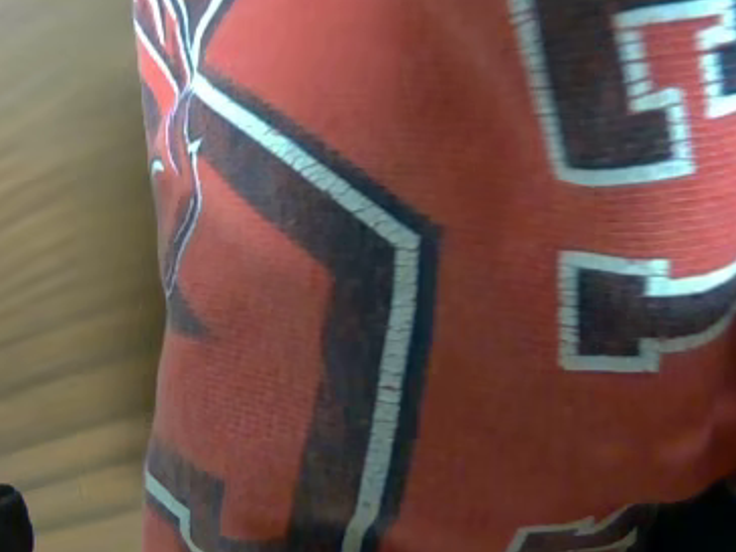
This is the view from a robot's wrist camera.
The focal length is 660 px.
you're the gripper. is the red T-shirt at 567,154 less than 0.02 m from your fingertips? Nope.
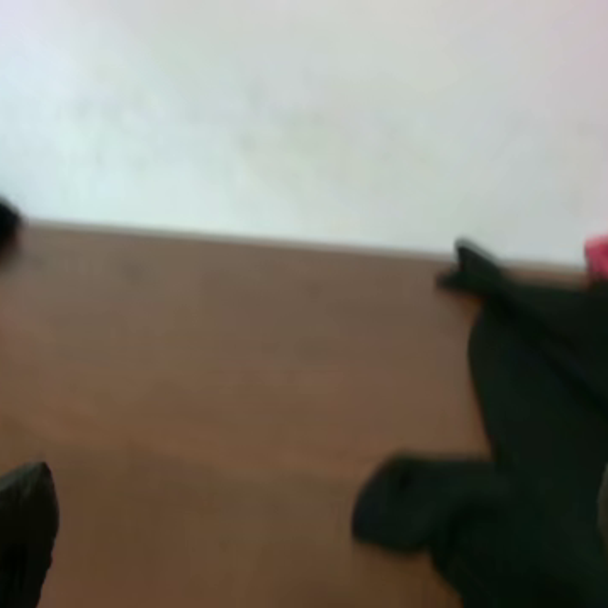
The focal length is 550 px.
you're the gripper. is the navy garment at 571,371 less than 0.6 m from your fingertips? Yep.
